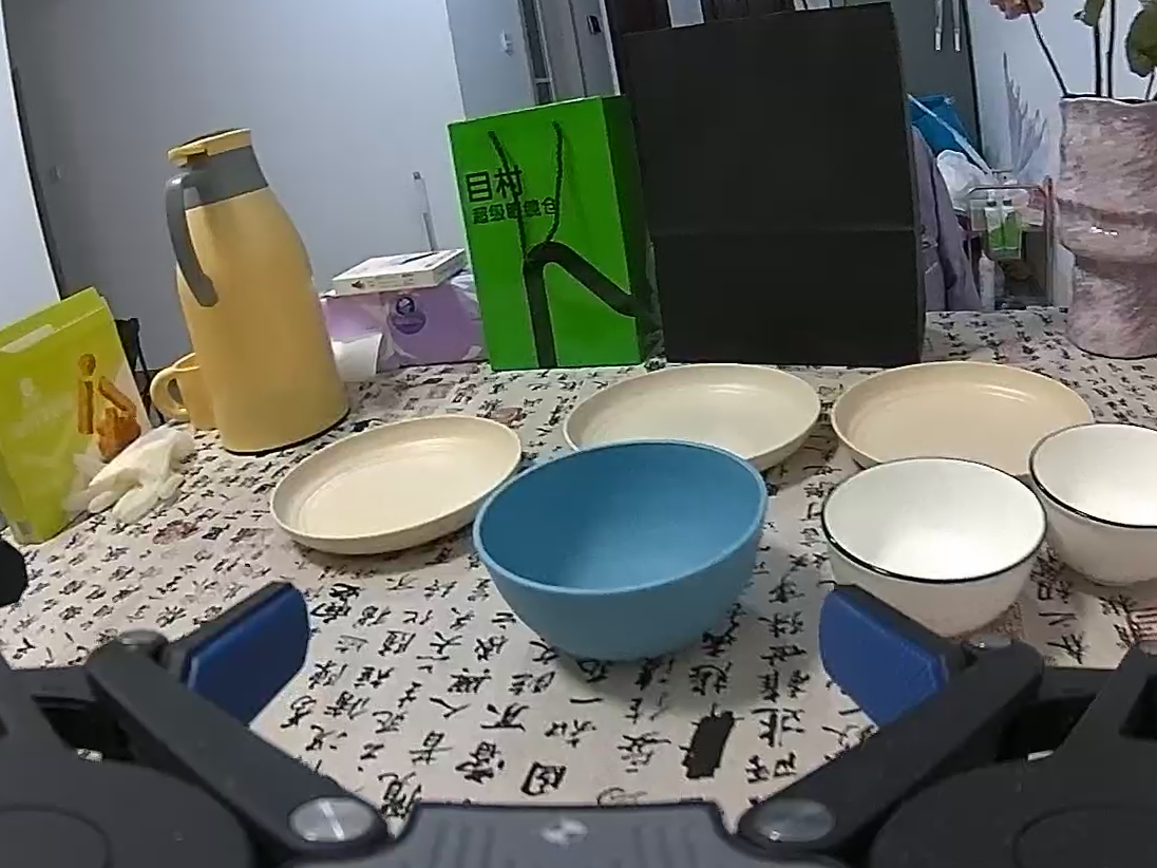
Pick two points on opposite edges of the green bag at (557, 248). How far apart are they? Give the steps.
Real span: about 27.8 cm
Opposite edges: (537, 107), (574, 365)
Apparent span = sqrt((574 - 537)^2 + (365 - 107)^2) = 261 px
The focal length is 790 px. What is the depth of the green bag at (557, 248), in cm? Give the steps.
Depth = focal length * real span / apparent span = 790 * 27.8 / 261 = 84.1 cm
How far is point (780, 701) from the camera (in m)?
0.35
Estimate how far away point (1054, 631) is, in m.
0.34
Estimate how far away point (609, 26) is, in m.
4.90
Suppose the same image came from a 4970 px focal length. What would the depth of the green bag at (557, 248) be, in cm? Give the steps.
Depth = focal length * real span / apparent span = 4970 * 27.8 / 261 = 529.4 cm
